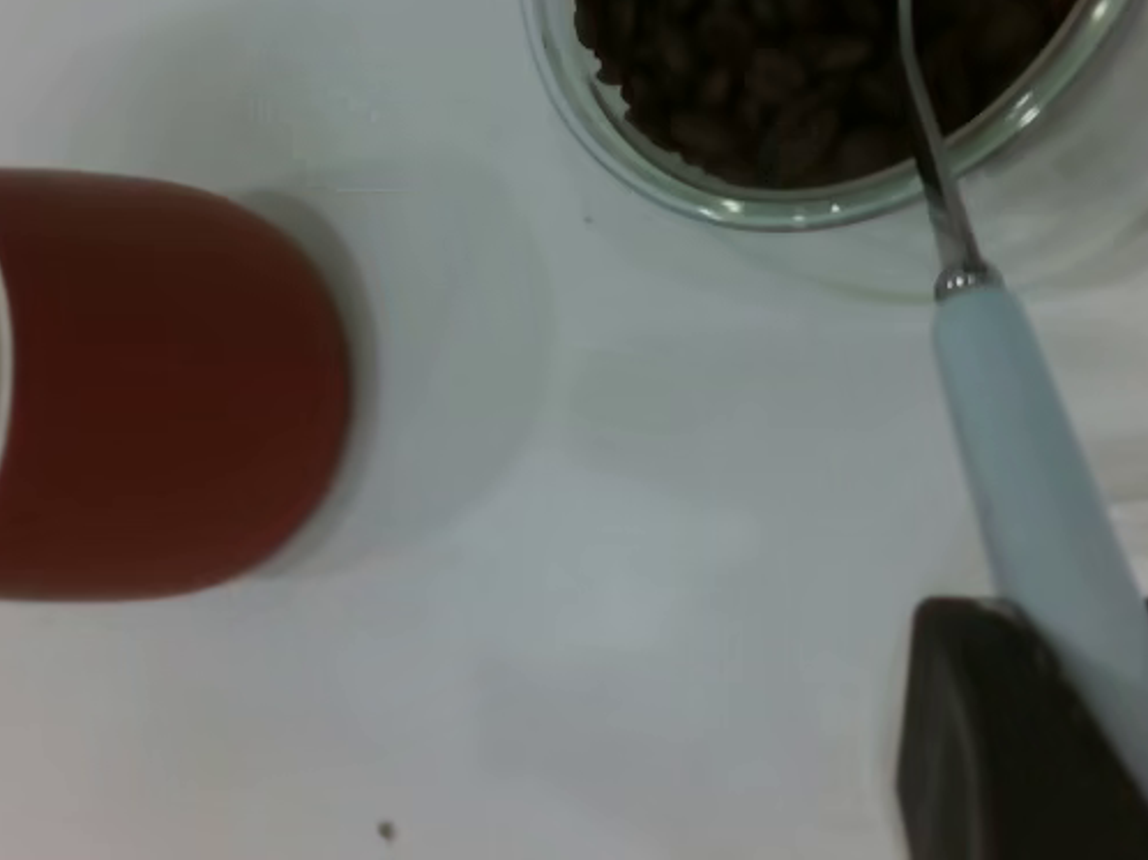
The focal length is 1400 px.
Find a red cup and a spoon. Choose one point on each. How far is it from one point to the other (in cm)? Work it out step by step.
Red cup: pixel (74, 376), depth ≈ 25.4 cm
Spoon: pixel (1054, 549), depth ≈ 11.9 cm
Difference in the image plane ≈ 12.5 cm
Depth difference = 25.4 - 11.9 = 13.5 cm
Total distance = √(difference in the image plane² + depth difference²) = √(12.5² + 13.5²) = 18.4 cm
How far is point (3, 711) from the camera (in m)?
0.386
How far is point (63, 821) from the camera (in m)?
0.368
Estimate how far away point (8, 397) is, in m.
0.246
